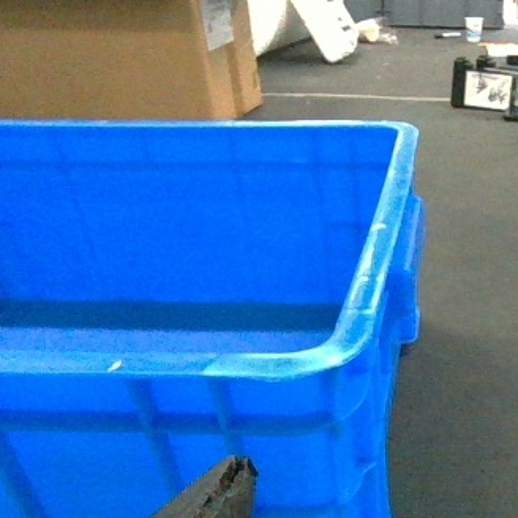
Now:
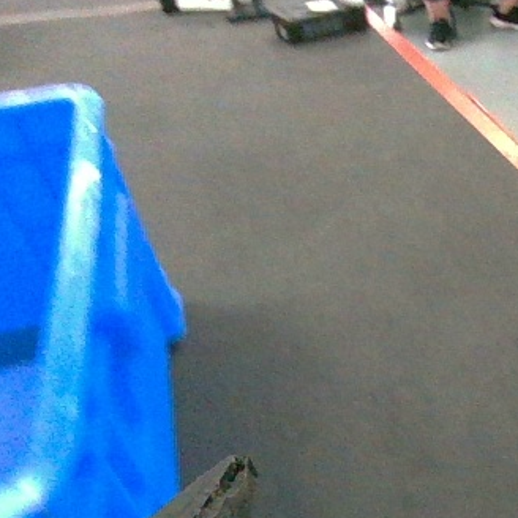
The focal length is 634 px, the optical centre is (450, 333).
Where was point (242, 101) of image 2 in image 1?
[501, 180]
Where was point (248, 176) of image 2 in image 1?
[494, 236]
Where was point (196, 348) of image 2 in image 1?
[421, 356]
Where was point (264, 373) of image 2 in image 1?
[474, 392]
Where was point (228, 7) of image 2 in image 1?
[505, 108]
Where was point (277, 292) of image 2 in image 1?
[500, 331]
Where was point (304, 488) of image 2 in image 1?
[488, 495]
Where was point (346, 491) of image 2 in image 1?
out of view
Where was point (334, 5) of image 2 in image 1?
out of view
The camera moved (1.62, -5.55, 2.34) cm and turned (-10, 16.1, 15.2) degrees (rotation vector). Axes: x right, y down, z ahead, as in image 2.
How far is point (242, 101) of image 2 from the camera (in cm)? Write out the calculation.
In image 1: (501, 180)
Lens distortion: small
Corrected for the turn = (501, 180) rotated by (10, -16.1, -15.2) degrees = (258, 67)
Shift in y = 67 - 101 = -34 px
Pixels from centre = 67 - 333 = -266 px
Depth = (focal length * move down - pixels from centre * move ahead) / shift = (634 * (-5.55) - (-266) * 2.34) / (-34) = (-3518.7 - (-622.44)) / (-34) = -2896.26 / (-34) = 85.2 cm
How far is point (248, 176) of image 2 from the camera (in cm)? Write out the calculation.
In image 1: (494, 236)
Lens distortion: small
Corrected for the turn = (494, 236) rotated by (10, -16.1, -15.2) degrees = (268, 131)
Shift in y = 131 - 176 = -45 px
Pixels from centre = 131 - 333 = -202 px
Depth = (focal length * move down - pixels from centre * move ahead) / shift = (634 * (-5.55) - (-202) * 2.34) / (-45) = (-3518.7 - (-472.68)) / (-45) = -3046.02 / (-45) = 67.7 cm
